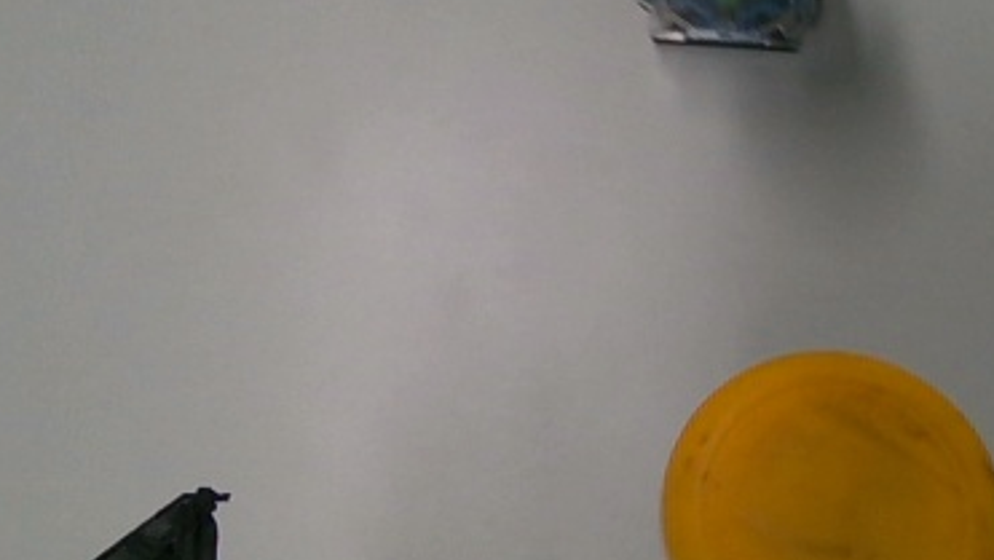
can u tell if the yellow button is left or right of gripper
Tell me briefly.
Right for the yellow button.

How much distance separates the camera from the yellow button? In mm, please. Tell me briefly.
Close to 119 mm.

